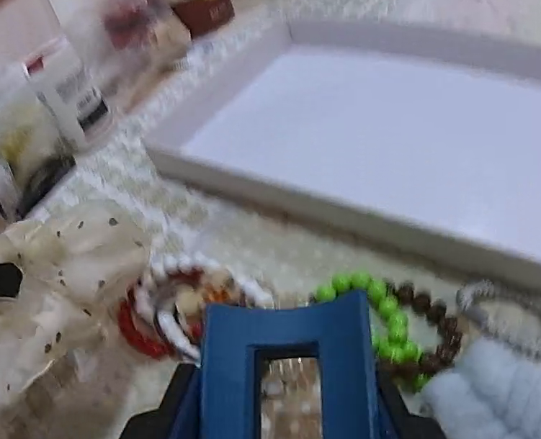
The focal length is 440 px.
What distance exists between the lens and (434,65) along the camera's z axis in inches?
13.47

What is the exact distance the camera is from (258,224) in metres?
0.273

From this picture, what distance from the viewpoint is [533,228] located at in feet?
0.702

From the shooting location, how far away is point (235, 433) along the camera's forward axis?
103 millimetres

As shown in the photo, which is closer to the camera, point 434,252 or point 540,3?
point 434,252

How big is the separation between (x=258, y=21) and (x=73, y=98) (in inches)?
9.98

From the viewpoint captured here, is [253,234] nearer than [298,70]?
Yes

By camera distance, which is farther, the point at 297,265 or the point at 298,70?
the point at 298,70

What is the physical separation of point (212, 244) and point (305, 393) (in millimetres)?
116

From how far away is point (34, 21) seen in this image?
1.535 ft

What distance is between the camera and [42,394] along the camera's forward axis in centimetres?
23.0

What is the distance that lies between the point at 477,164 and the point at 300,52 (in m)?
0.228

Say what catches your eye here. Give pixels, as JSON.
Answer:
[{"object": "white bead bracelet", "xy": [165, 304]}]

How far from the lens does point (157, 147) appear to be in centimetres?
30.3

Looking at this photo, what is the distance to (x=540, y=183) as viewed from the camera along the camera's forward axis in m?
0.232

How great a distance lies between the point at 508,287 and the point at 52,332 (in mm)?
221

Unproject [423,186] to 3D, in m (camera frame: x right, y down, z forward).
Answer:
(0.092, -0.021, 0.255)

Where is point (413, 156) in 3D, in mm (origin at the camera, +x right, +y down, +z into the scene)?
(92, -42, 274)
